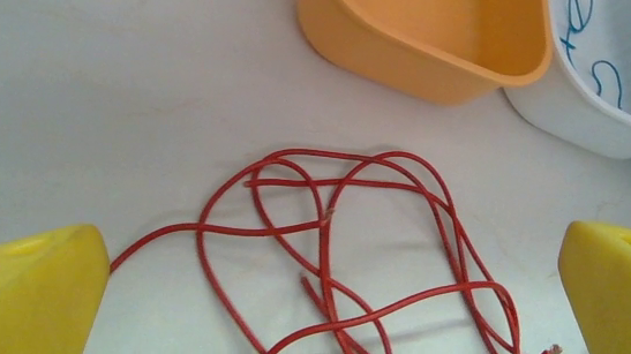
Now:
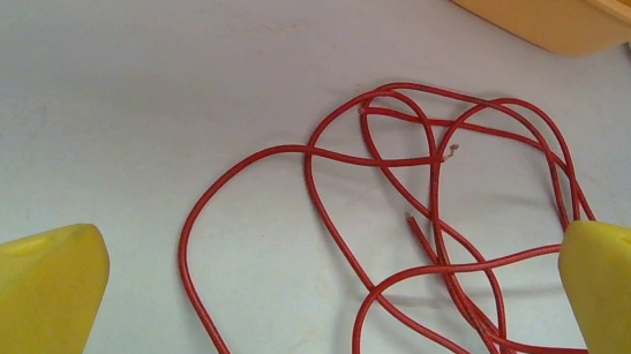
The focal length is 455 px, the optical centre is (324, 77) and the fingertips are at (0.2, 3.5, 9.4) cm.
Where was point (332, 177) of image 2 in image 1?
[225, 247]
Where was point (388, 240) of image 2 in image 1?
[282, 302]
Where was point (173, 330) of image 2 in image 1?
out of view
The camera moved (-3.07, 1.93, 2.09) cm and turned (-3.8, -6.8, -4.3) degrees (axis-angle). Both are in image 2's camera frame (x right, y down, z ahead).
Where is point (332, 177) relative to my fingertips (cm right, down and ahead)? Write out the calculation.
Same point in image 1: (225, 247)
Lens distortion: small
Without the rotation = (225, 247) rotated by (3.8, 6.8, 4.3) degrees = (271, 205)
Parallax in x = 271 - 332 = -61 px
Pixels from centre = 271 - 324 = -53 px
Depth = (focal length * move right - pixels from centre * move ahead) / parallax = (455 * (-3.07) - (-53) * 2.09) / (-61) = (-1396.85 - (-110.77)) / (-61) = -1286.08 / (-61) = 21.1 cm
Right of the camera = (x - centre x) * depth / focal length = (332 - 324) * 21.1 / 455 = 0.4 cm
Down from the camera = (y - centre y) * depth / focal length = (177 - 77) * 21.1 / 455 = 4.6 cm
From the fingertips = (right, down, depth) - fingertips = (0.4, 4.6, 21.1) - (0.2, 3.5, 9.4) = (0.2, 1.1, 11.7) cm
Would the fingertips close on that exact spot? no
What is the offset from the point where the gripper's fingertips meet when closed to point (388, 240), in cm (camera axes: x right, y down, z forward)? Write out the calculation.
Same point in image 1: (282, 302)
Lens distortion: small
Without the rotation = (282, 302) rotated by (3.8, 6.8, 4.3) degrees = (321, 263)
Parallax in x = 321 - 388 = -67 px
Pixels from centre = 321 - 324 = -3 px
Depth = (focal length * move right - pixels from centre * move ahead) / parallax = (455 * (-3.07) - (-3) * 2.09) / (-67) = (-1396.85 - (-6.27)) / (-67) = -1390.58 / (-67) = 20.8 cm
Right of the camera = (x - centre x) * depth / focal length = (388 - 324) * 20.8 / 455 = 2.9 cm
Down from the camera = (y - centre y) * depth / focal length = (240 - 77) * 20.8 / 455 = 7.5 cm
From the fingertips = (right, down, depth) - fingertips = (2.9, 7.5, 20.8) - (0.2, 3.5, 9.4) = (2.7, 4.0, 11.4) cm
Would the fingertips close on that exact spot? no
